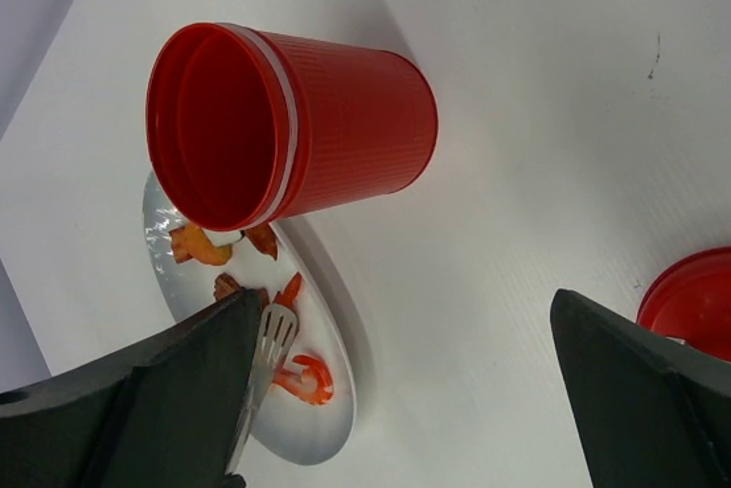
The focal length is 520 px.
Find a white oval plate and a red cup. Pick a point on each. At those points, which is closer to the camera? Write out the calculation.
White oval plate: pixel (306, 435), depth: about 47.0 cm
Red cup: pixel (274, 102), depth: about 23.5 cm
Comparison: 23.5 < 47.0
Closer: red cup
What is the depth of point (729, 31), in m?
0.262
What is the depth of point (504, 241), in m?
0.351
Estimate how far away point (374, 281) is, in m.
0.417
